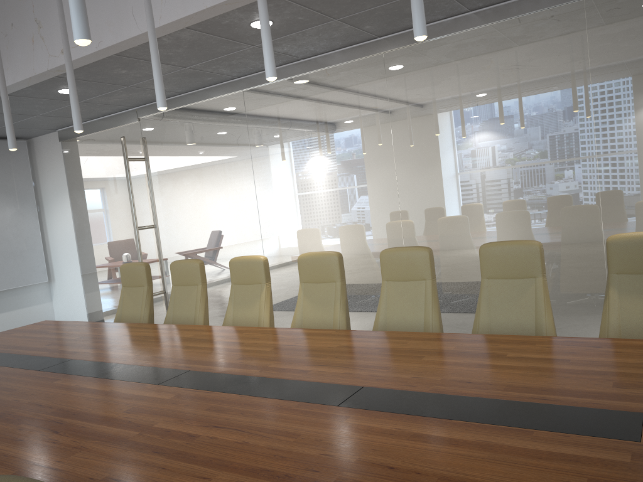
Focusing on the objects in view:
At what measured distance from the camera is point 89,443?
2477 millimetres

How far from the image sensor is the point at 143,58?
18.9ft

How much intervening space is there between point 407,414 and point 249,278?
2.97m

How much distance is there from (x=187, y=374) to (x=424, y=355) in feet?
4.64

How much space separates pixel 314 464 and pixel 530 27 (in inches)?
186

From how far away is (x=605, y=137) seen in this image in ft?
16.5

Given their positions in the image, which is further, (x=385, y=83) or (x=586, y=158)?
(x=385, y=83)

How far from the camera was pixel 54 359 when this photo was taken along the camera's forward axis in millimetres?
4149

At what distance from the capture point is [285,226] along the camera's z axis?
705 cm

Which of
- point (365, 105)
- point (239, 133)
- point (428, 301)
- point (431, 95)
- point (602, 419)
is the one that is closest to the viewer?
point (602, 419)

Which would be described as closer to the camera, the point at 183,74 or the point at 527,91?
the point at 527,91

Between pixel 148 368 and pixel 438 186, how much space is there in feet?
11.8

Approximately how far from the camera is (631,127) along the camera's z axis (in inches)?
193

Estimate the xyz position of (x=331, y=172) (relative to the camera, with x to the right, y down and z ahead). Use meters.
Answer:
(0.12, -0.81, 6.59)

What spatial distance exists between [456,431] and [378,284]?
4.30 m

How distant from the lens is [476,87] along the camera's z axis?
18.3ft

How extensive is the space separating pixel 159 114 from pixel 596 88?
18.6 ft

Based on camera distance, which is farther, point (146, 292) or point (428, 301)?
point (146, 292)

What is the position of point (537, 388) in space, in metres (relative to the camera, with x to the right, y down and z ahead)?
(0.97, 0.66, 2.49)

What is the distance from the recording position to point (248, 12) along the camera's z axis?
187 inches

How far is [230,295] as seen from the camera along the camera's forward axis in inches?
207

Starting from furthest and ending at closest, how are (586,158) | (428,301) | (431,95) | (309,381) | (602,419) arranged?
(431,95), (586,158), (428,301), (309,381), (602,419)

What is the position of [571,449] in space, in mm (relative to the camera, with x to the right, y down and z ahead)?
(859, 718, 1916)
